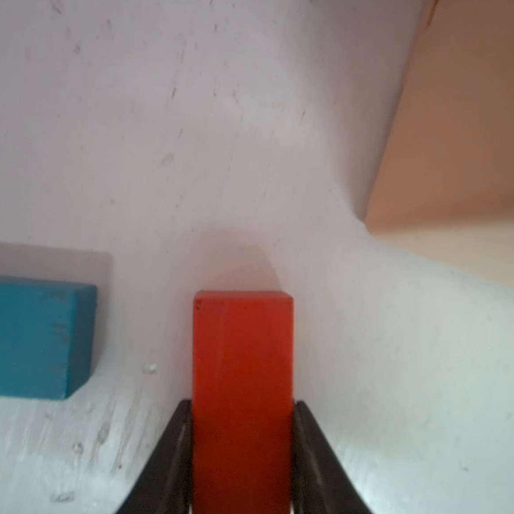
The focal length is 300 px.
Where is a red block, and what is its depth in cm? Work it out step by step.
Pixel: (241, 322)
Endpoints: (192, 405), (292, 405)
Size in the image = 292 - 192 = 100 px
Real size ~ 2.8 cm
Distance = focal length * real size / size in the image = 300 * 2.8 / 100 = 8.4 cm
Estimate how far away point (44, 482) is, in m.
0.095
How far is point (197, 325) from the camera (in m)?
0.083
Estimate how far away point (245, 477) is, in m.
0.082
